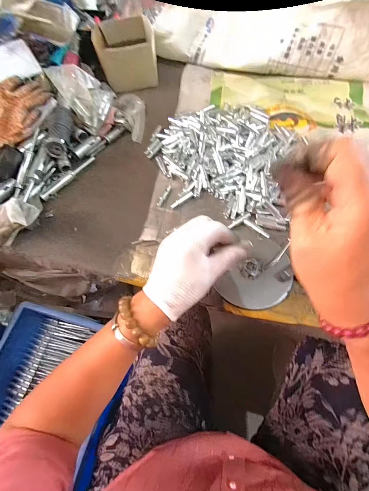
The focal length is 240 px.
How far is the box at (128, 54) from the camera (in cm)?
63.3
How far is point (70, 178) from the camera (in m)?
0.489
